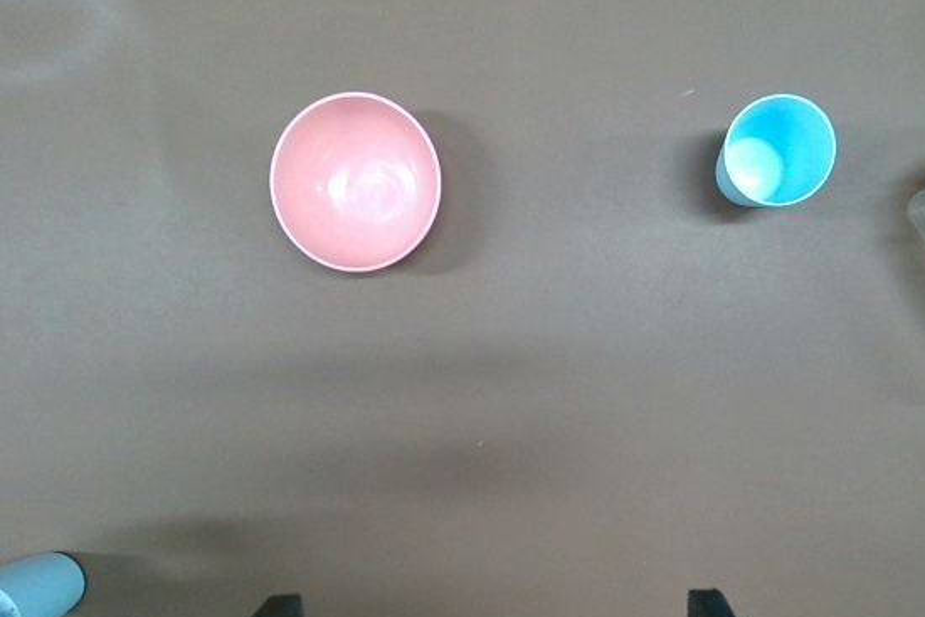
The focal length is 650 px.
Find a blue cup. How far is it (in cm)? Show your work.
Pixel: (779, 150)
Edges: (775, 96), (775, 205)
Apparent size = 205 - 96 = 109 px
Real size ≈ 8.3 cm
Distance = focal length * real size / apparent size = 650 * 8.3 / 109 = 49.5 cm
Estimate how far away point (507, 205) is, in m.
0.544
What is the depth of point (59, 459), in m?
0.597
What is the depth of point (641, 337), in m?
0.550
